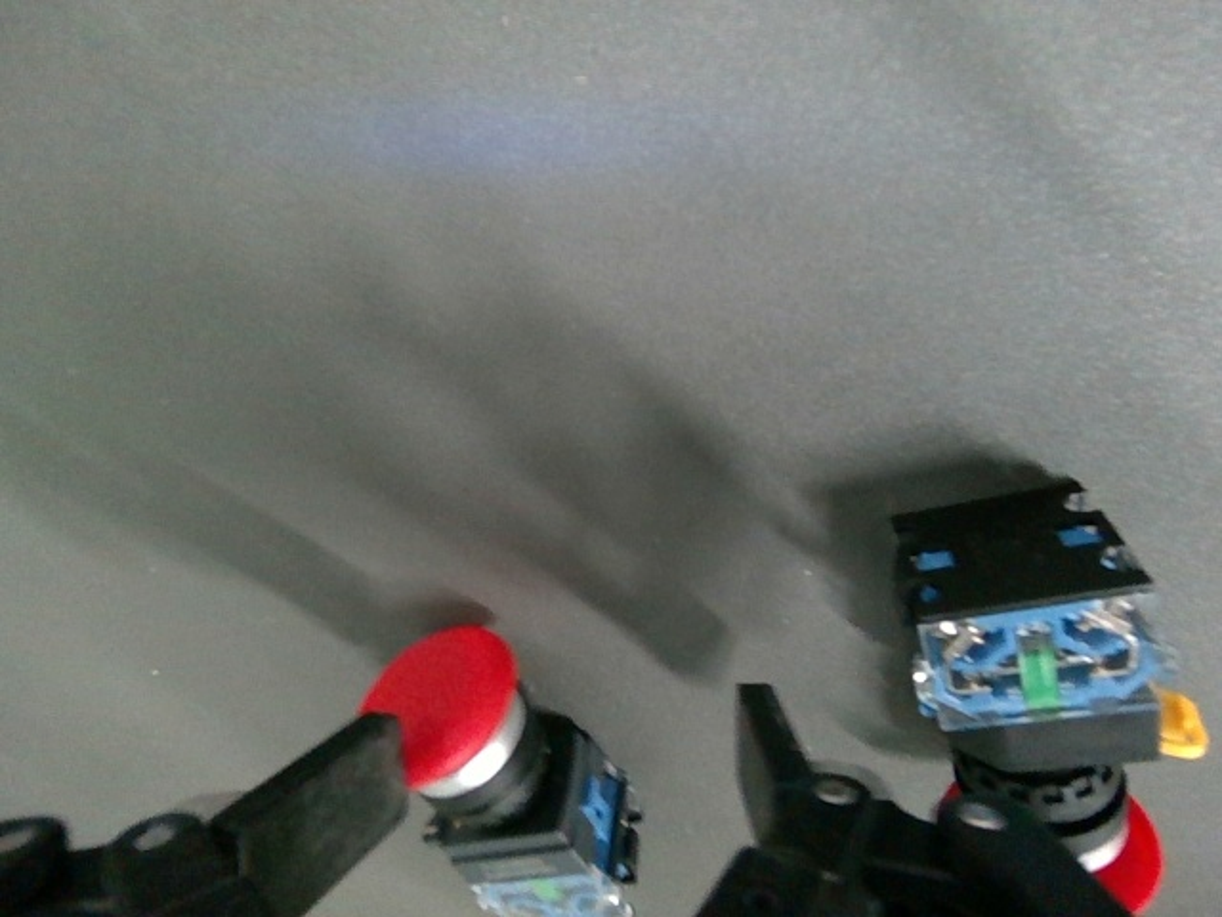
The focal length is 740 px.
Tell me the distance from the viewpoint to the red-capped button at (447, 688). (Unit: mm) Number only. 152
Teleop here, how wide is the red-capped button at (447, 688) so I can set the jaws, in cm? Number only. 2.7
